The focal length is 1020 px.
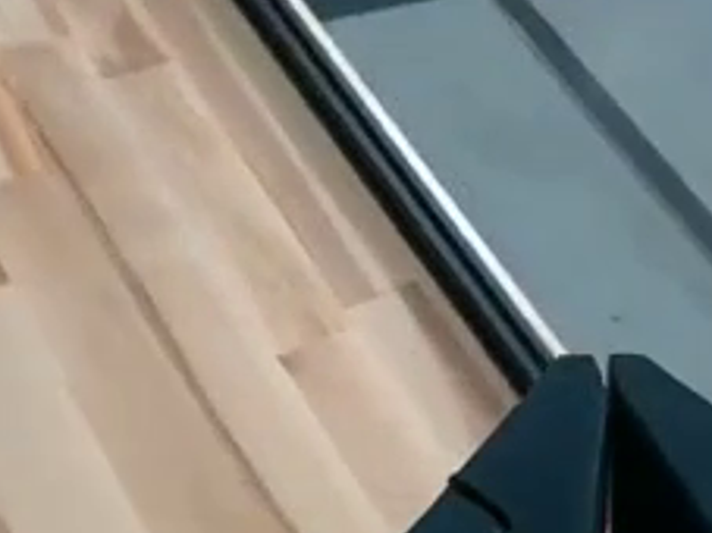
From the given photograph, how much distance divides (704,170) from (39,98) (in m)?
1.631

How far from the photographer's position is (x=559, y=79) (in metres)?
1.984

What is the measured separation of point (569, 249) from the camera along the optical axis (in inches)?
68.19

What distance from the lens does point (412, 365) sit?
0.508m

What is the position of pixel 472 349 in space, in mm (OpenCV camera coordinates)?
(61, 42, 521)

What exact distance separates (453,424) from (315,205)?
140 mm

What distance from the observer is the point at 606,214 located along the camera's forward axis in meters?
1.802

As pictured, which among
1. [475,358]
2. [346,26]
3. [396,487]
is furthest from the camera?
[346,26]

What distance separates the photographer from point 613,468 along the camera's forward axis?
91mm

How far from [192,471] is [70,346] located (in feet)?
0.258

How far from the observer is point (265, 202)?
1.783 feet

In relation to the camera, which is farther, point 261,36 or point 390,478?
point 261,36

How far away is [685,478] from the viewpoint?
0.074 metres

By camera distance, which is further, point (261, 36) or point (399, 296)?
point (261, 36)

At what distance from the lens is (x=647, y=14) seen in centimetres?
219.1

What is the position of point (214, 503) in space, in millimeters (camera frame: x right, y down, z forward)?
(-57, 100, 447)

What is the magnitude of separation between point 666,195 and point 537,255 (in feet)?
1.129

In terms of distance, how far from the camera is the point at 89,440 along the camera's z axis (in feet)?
1.477

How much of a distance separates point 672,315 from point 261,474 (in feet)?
4.504

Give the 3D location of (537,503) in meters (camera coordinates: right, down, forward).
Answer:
(0.013, 0.017, 0.071)

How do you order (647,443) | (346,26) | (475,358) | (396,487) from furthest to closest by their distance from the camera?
(346,26) → (475,358) → (396,487) → (647,443)

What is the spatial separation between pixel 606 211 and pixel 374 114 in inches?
51.62

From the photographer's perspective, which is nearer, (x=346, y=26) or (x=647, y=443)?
(x=647, y=443)
